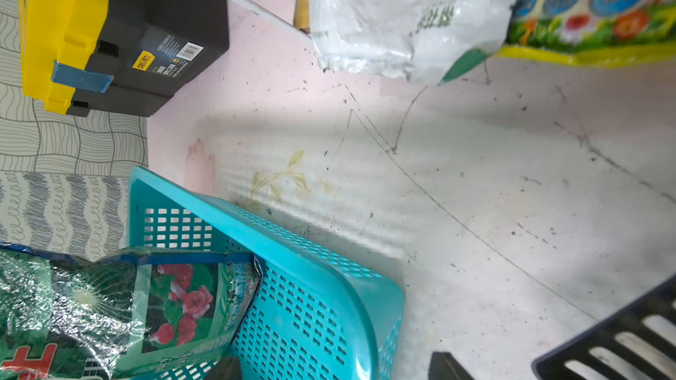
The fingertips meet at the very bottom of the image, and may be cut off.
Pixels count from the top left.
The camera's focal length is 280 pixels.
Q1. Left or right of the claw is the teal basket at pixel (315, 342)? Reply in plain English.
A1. In the photo, the teal basket at pixel (315, 342) is found to the left of the gripper.

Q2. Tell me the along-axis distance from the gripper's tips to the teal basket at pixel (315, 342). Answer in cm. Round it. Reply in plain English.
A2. The teal basket at pixel (315, 342) lies ahead of the gripper tips, along the gripper axis, by 12 centimetres.

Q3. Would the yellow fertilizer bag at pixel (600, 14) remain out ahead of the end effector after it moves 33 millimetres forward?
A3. yes

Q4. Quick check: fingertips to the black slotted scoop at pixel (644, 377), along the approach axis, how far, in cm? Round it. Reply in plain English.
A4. Looking down the gripper's axis, the fingertips are behind the black slotted scoop at pixel (644, 377) by 2 centimetres.

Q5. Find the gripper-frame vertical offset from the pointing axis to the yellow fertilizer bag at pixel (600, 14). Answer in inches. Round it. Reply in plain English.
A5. The up/down move of the end effector in its own frame that lines it up with the yellow fertilizer bag at pixel (600, 14) is 4 inches up.

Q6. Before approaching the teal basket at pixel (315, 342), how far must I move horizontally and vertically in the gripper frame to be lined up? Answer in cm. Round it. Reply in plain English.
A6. To center the teal basket at pixel (315, 342) on the tool axis, the gripper moves 2 centimetres left and 14 centimetres down.

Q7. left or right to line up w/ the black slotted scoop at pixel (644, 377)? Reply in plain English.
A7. Relative to the gripper, the black slotted scoop at pixel (644, 377) is on the right.

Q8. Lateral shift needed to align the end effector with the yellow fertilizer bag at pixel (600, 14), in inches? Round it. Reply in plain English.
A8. The left/right displacement of the yellow fertilizer bag at pixel (600, 14) relative to the tool tip is 3 inches right.

